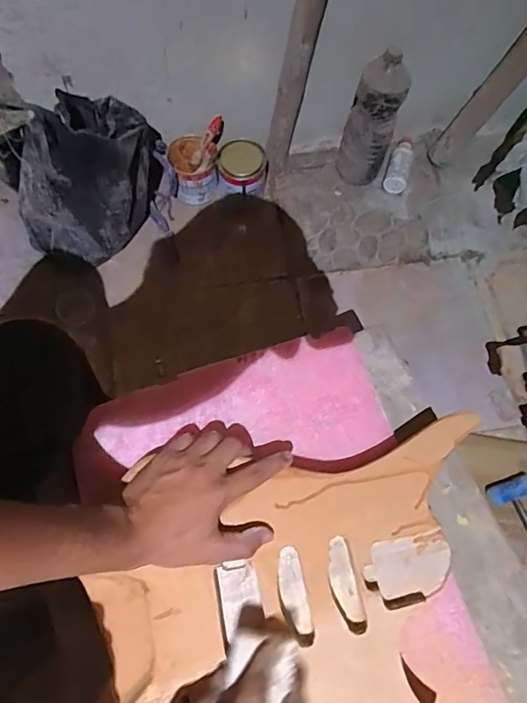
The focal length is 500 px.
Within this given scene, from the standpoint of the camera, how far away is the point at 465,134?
1.114 metres

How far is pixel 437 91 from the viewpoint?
1115mm

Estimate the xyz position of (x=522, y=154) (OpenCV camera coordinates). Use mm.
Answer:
(493, -375, 948)

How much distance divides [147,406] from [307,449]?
182mm

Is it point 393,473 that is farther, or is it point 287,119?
point 287,119

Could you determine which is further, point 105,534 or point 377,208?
point 377,208

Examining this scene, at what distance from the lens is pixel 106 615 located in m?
0.455

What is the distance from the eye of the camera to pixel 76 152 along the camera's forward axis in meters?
0.858

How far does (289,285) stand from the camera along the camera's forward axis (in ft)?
3.562

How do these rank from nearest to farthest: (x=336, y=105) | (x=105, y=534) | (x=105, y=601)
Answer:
(x=105, y=534) < (x=105, y=601) < (x=336, y=105)

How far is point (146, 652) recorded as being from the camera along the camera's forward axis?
45.1 centimetres

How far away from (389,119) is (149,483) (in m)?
0.890

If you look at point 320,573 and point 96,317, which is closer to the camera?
point 320,573

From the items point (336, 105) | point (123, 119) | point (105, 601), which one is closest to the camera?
point (105, 601)

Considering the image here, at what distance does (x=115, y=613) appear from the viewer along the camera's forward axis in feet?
1.500

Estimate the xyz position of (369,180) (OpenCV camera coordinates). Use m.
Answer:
(0.247, -0.398, 1.160)

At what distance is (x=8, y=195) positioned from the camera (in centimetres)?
109.7

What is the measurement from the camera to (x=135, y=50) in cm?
89.9

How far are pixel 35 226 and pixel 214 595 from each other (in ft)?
2.648

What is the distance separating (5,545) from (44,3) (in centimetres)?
85.4

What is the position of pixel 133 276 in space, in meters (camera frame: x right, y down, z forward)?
(-0.276, -0.159, 1.061)

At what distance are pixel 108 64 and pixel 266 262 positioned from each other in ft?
1.552

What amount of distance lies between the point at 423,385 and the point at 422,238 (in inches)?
13.27
